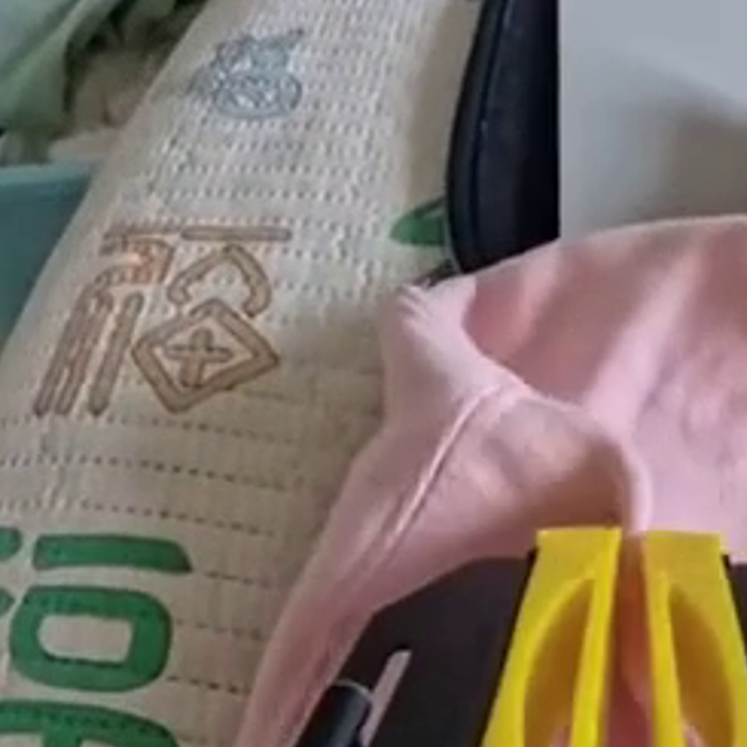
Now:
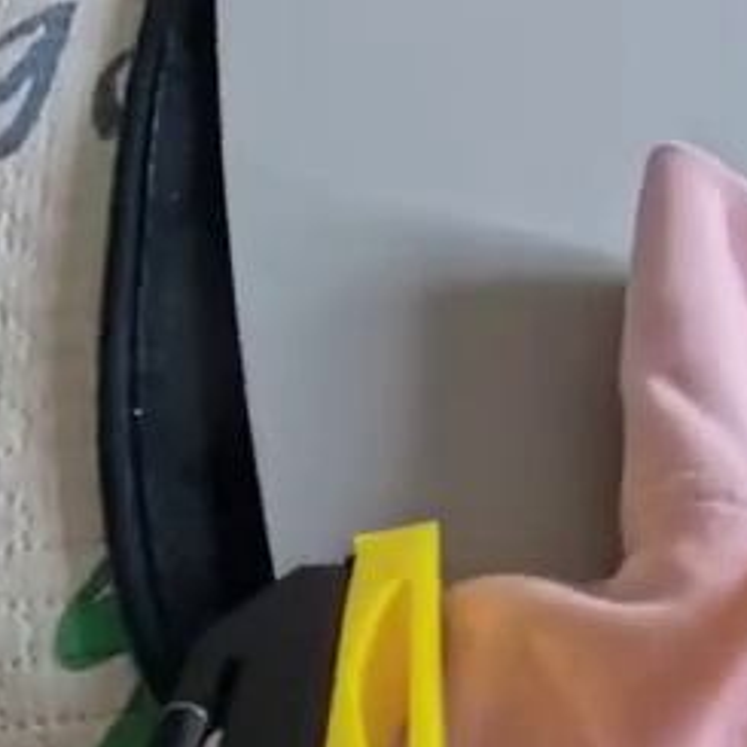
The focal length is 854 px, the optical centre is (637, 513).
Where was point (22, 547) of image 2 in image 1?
[381, 183]
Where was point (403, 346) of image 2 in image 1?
[665, 137]
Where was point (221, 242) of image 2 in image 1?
[552, 61]
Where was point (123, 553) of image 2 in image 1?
[456, 191]
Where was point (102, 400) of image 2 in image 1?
[458, 119]
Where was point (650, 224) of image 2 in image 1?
out of view
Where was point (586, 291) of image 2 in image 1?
out of view
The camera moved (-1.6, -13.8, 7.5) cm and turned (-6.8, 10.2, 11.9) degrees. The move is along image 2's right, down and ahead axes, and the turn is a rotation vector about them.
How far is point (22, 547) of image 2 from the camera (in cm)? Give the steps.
In image 1: (381, 183)
Lens distortion: too large to triangulate
Depth ≈ 18.5 cm
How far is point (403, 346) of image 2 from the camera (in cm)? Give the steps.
In image 1: (665, 137)
Lens distortion: too large to triangulate
Depth ≈ 23.0 cm
